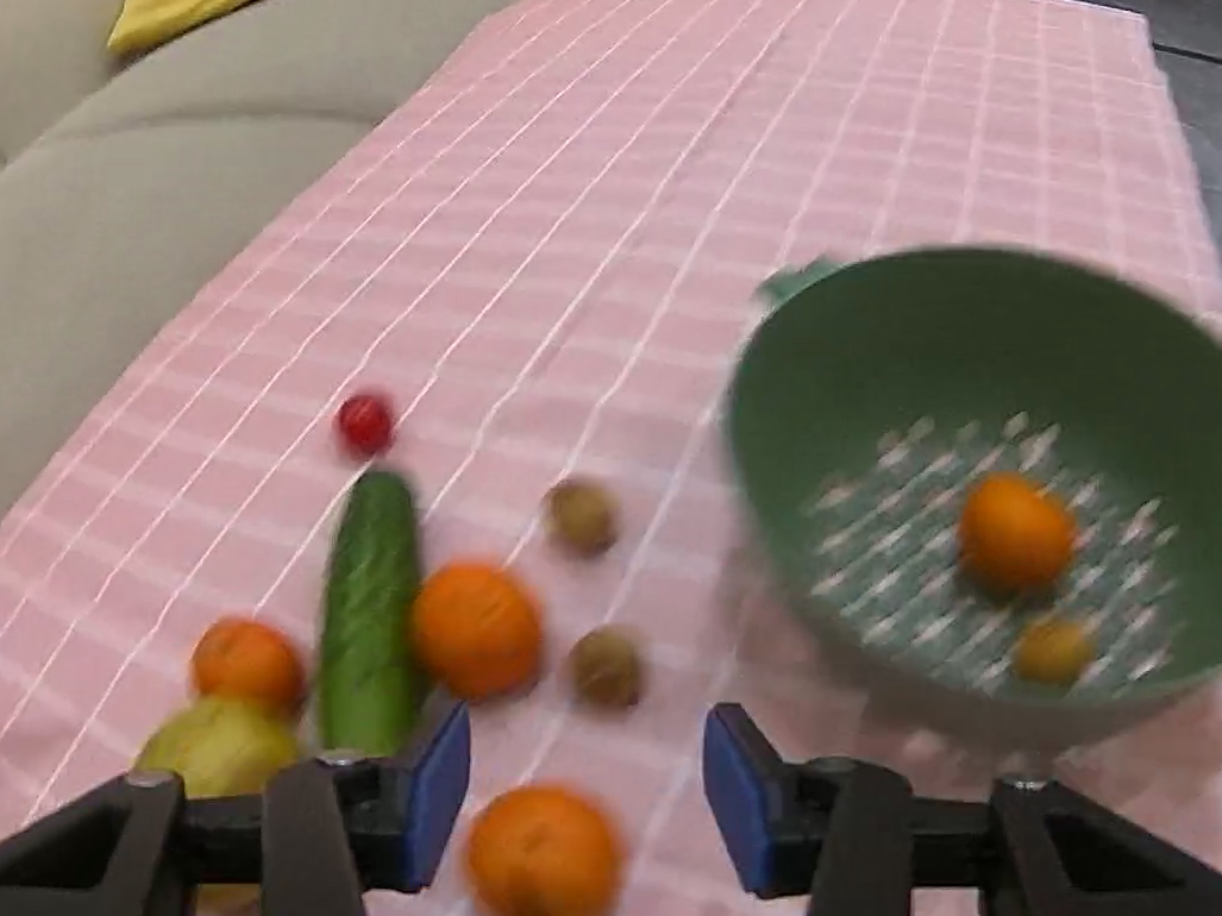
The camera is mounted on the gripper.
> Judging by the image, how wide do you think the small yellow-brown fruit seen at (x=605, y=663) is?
roughly 0.026 m
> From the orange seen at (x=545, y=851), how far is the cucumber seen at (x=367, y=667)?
roughly 0.092 m
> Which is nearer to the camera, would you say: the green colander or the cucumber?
the cucumber
